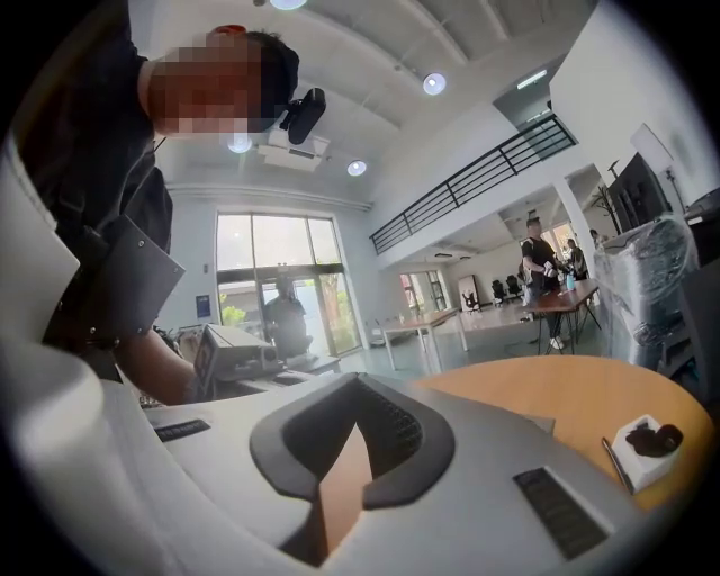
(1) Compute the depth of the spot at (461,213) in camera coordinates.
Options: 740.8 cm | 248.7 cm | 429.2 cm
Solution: 429.2 cm
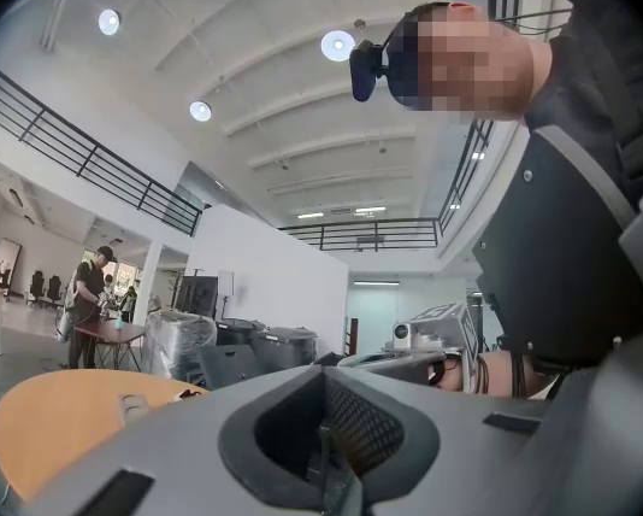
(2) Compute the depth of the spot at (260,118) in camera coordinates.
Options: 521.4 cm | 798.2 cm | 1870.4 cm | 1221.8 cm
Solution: 521.4 cm
